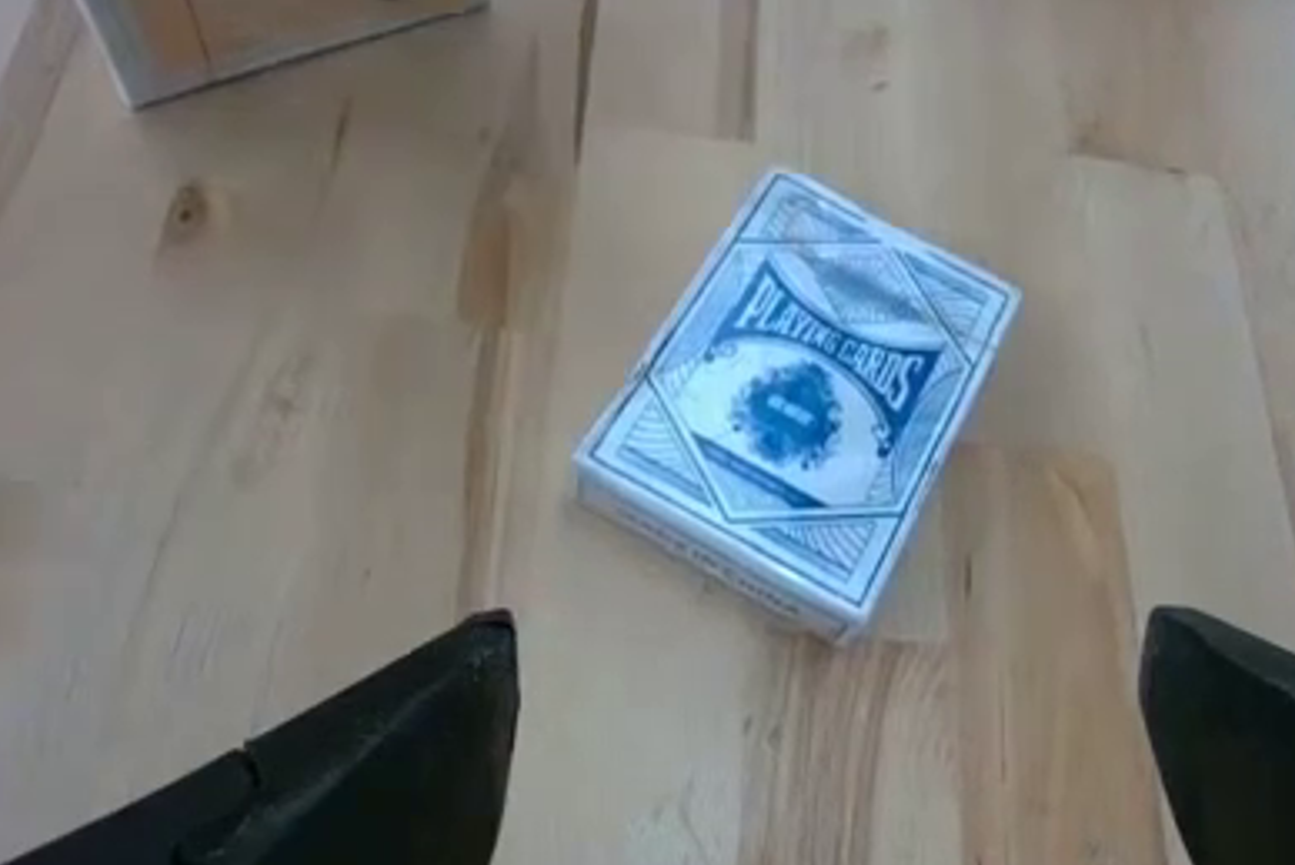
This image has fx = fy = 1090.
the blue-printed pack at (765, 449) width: 0.064 m
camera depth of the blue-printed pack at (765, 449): 0.218 m
